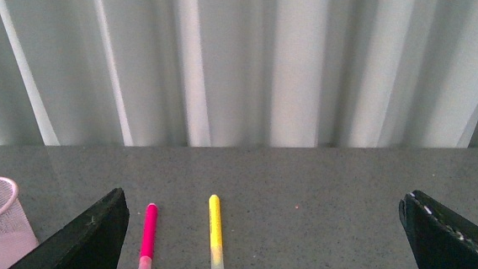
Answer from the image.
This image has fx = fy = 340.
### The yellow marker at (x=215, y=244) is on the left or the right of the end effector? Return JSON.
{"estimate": "left"}

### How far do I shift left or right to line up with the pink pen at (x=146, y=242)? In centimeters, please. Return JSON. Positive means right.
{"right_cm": -12.1}

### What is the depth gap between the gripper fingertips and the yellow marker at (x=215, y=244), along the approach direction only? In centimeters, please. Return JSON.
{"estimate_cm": 22.3}

